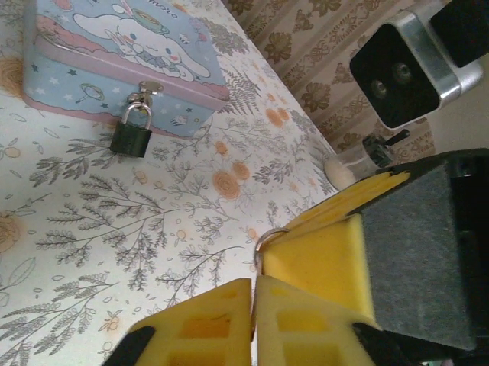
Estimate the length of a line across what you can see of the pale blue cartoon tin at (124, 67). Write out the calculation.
Physical size ≈ 17.8 cm
Edge pixels: (24, 66), (219, 69)
Size in pixels = √((219 - 24)² + (69 - 66)²) = 195 px
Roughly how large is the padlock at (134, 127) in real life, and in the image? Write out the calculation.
Physical size ≈ 5.0 cm
Edge pixels: (126, 154), (142, 102)
Size in pixels = √((142 - 126)² + (154 - 102)²) = 54 px
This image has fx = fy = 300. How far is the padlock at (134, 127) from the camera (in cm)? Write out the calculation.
Depth = focal length × physical size / size in pixels = 300 × 5.0 / 54 = 27.8 cm
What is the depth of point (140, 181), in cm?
28.3
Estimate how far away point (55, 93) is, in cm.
24.1
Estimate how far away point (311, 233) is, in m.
0.099
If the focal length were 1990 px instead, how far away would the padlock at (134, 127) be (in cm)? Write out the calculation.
Depth = focal length × physical size / size in pixels = 1990 × 5.0 / 54 = 184.3 cm
